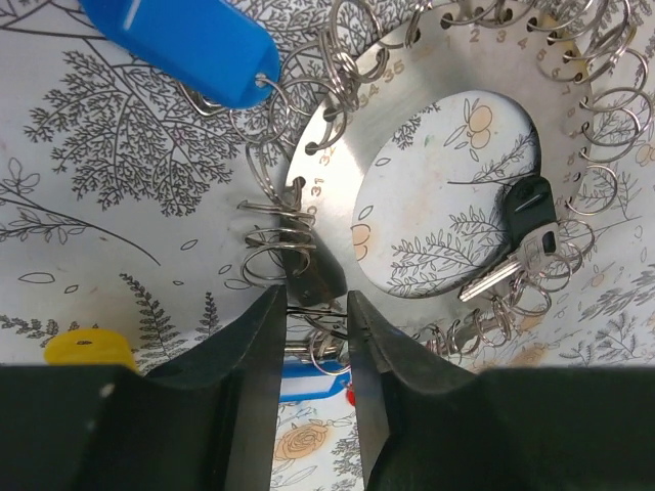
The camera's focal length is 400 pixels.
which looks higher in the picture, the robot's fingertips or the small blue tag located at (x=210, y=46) the small blue tag located at (x=210, y=46)
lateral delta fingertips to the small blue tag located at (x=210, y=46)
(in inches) 1.0 inches to the left
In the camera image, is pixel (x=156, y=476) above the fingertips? no
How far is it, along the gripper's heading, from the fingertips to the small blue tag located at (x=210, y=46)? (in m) 0.018 meters
